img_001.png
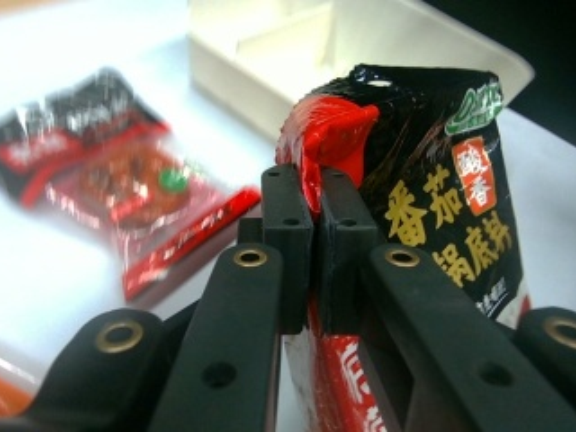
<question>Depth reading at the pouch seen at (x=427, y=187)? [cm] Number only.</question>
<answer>14.5</answer>
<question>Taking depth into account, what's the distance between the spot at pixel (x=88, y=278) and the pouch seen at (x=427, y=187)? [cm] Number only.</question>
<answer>17.2</answer>
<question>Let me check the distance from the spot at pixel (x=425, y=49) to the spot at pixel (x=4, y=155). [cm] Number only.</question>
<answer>31.3</answer>
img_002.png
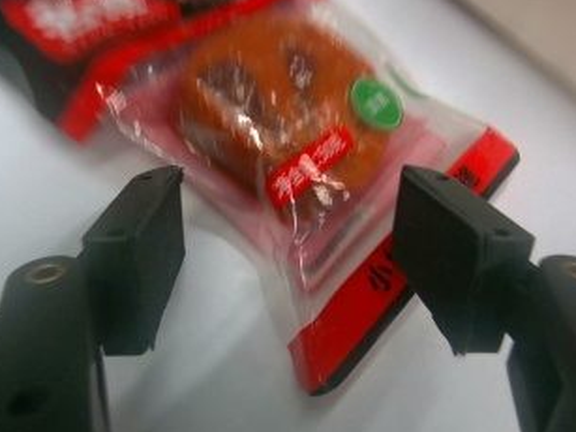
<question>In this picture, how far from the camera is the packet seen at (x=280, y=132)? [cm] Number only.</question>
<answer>10.1</answer>
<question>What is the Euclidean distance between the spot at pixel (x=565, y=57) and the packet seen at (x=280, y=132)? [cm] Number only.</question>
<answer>13.0</answer>
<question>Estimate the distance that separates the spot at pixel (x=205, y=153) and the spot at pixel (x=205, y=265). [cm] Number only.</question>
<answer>2.9</answer>
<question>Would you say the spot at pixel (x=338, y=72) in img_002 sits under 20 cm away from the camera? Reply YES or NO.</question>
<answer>YES</answer>
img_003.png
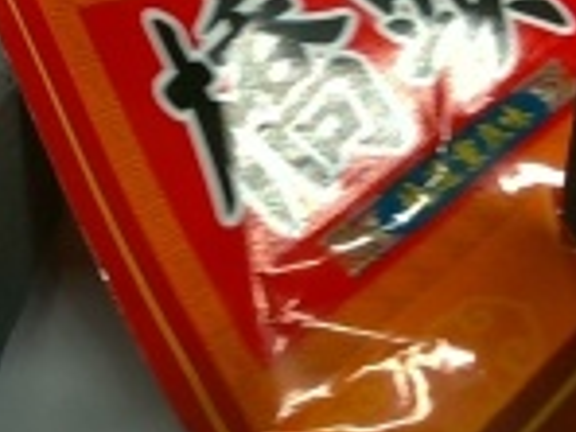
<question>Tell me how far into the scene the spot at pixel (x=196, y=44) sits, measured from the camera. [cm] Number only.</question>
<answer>10.7</answer>
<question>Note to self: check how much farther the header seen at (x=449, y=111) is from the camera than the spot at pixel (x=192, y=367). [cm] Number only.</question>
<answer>2.6</answer>
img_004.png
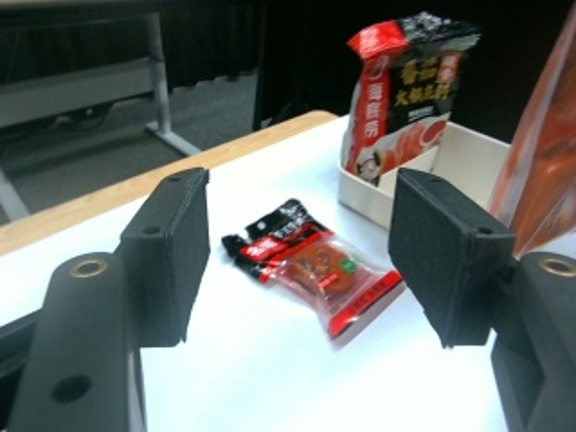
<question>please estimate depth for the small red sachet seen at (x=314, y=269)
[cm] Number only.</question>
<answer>36.4</answer>
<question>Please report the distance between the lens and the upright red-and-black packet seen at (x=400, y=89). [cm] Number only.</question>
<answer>42.5</answer>
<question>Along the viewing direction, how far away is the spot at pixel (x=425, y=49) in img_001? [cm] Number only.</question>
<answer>32.2</answer>
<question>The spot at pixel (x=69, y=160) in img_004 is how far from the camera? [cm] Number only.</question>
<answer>174.8</answer>
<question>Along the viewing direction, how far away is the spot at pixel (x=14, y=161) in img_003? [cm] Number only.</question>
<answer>8.3</answer>
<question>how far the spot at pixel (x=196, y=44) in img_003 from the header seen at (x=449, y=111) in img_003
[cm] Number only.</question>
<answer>3.6</answer>
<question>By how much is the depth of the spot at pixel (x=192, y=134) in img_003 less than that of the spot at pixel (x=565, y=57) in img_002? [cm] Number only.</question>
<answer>6.0</answer>
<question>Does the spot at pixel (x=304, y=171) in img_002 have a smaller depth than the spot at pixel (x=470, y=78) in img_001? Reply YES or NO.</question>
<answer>YES</answer>
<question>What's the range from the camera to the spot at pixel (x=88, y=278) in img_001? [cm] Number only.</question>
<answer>20.3</answer>
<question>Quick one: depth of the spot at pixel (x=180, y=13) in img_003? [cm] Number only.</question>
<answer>10.8</answer>
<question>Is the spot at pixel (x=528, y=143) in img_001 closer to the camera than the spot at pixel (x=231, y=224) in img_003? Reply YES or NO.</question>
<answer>NO</answer>
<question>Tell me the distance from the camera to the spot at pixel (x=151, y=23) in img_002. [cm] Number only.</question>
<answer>11.7</answer>
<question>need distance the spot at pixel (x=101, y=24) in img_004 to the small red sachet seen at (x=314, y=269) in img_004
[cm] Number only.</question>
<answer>205.0</answer>
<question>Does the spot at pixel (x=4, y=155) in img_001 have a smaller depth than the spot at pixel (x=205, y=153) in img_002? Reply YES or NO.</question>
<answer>NO</answer>
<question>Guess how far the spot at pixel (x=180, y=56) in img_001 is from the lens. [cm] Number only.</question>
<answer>35.3</answer>
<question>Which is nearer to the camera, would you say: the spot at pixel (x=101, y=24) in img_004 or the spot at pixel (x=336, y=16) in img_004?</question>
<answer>spot at pixel (x=336, y=16) in img_004</answer>
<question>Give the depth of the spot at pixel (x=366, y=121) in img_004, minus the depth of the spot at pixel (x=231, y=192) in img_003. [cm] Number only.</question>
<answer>32.4</answer>
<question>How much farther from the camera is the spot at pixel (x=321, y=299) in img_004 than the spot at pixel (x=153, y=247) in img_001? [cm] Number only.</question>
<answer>13.5</answer>
